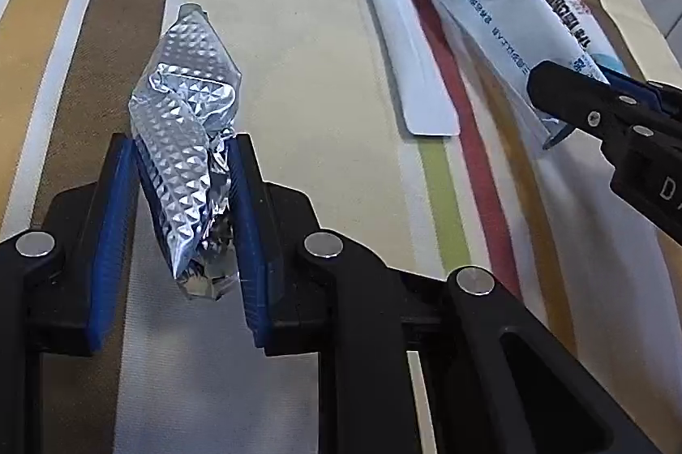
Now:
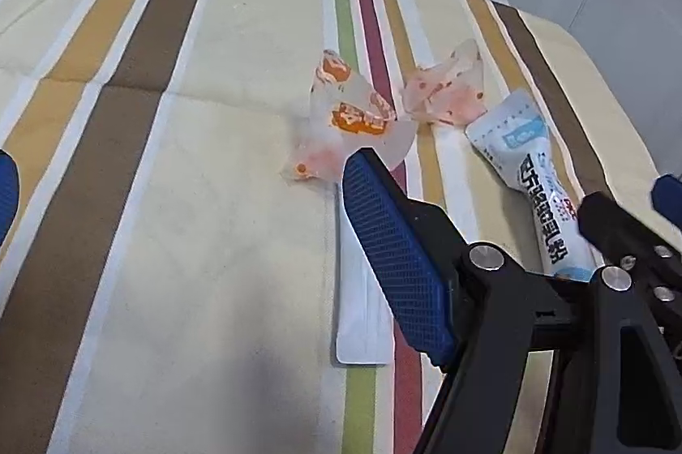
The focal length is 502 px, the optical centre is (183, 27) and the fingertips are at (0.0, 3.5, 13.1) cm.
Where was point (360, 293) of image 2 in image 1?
[414, 65]
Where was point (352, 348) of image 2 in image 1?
[419, 117]
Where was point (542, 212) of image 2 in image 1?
[558, 6]
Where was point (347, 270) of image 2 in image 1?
[396, 48]
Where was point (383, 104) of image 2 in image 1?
out of view
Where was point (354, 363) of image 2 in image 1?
[424, 134]
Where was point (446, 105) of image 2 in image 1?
out of view
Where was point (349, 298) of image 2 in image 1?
[405, 71]
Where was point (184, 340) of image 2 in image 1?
[254, 121]
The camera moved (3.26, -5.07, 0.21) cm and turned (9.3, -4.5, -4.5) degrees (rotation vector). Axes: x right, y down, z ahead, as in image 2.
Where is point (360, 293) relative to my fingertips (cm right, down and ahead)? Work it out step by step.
Match in image 1: (414, 65)
Lens distortion: too large to triangulate
Estimated depth: about 16.3 cm
Right of the camera: about 6.7 cm
Down from the camera: about 10.1 cm
From the fingertips = (right, down, depth) - fingertips = (6.7, 10.1, 16.3) - (0.0, 3.5, 13.1) = (6.7, 6.6, 3.2) cm
Is that point where the fingertips would close? no
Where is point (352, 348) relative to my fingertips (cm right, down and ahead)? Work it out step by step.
Match in image 1: (419, 117)
Lens distortion: too large to triangulate
Estimated depth: about 14.6 cm
Right of the camera: about 6.1 cm
Down from the camera: about 11.5 cm
From the fingertips = (right, down, depth) - fingertips = (6.1, 11.5, 14.6) - (0.0, 3.5, 13.1) = (6.1, 8.0, 1.5) cm
Is that point where the fingertips would close? no
